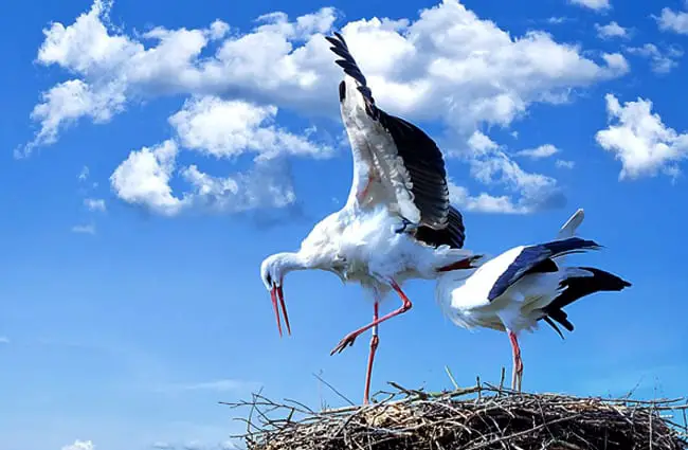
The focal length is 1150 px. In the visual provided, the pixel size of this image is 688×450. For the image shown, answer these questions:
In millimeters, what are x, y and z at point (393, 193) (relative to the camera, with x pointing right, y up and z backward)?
(356, 229, -8312)

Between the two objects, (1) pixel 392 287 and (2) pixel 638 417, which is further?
(1) pixel 392 287

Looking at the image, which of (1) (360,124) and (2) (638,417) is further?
(1) (360,124)

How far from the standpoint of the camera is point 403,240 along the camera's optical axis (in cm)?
835

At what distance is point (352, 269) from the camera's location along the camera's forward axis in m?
8.64

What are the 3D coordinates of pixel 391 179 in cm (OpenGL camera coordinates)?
(34, 33, -823)

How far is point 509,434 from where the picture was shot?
20.0 feet

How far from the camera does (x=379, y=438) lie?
6.09 metres

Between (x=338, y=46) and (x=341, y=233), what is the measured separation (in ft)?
4.74

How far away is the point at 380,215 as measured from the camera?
8.42 metres

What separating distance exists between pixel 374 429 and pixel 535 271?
71.6 inches

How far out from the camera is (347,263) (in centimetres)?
860

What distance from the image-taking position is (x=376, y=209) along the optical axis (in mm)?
8453

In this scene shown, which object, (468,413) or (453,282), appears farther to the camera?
(453,282)

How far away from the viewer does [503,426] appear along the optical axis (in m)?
6.13

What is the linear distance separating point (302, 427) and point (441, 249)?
2345 mm

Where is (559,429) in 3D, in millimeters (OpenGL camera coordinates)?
(1158, -1099, -6188)

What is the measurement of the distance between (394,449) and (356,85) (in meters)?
2.76

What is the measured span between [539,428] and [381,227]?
2.68m

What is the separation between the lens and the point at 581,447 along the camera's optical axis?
6191mm

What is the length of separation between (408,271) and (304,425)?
2269 mm
